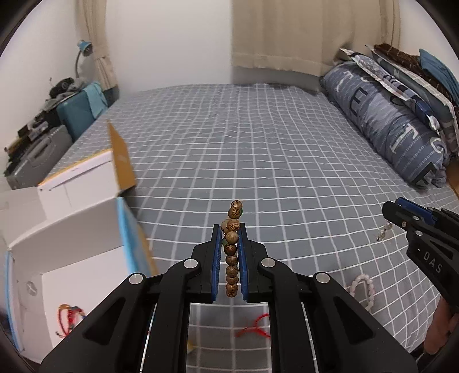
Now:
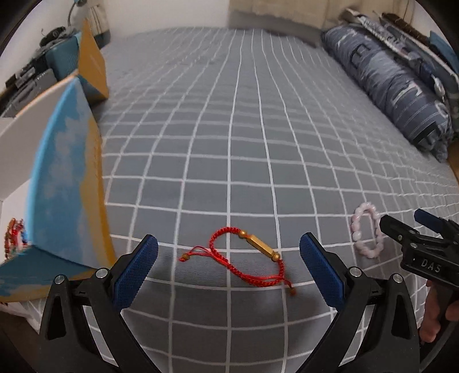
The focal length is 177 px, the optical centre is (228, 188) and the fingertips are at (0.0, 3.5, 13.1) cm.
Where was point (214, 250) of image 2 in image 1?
[258, 327]
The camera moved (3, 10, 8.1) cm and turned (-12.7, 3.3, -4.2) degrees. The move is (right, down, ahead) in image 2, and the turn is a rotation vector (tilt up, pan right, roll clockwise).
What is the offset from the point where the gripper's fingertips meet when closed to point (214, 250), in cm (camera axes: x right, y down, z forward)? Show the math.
Same point in image 1: (258, 327)
Lens distortion: too large to triangulate
Estimated depth ≈ 15.4 cm
Right of the camera ≈ -1.3 cm
Down from the camera ≈ 5.6 cm
From the fingertips = (right, down, depth) − fingertips = (-1.3, 5.6, 15.4) − (0.0, 3.5, 13.1) = (-1.3, 2.1, 2.3) cm
Between the fingers? no
